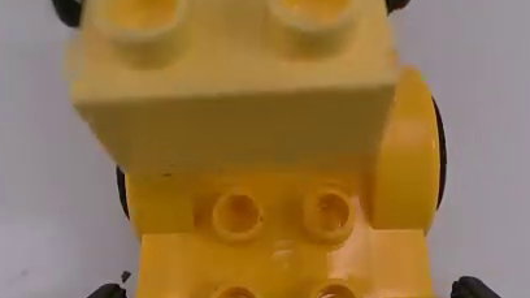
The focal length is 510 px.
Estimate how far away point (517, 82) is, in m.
0.132
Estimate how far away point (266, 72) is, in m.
0.055
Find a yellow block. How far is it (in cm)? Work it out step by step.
Pixel: (233, 47)
Endpoints: (82, 24), (385, 6)
Size in the image = sqrt((385 - 82)^2 + (24 - 6)^2) = 304 px
Physical size ≈ 3.4 cm
Depth = focal length * physical size / size in the image = 510 * 3.4 / 304 = 5.7 cm
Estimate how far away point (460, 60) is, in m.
0.136
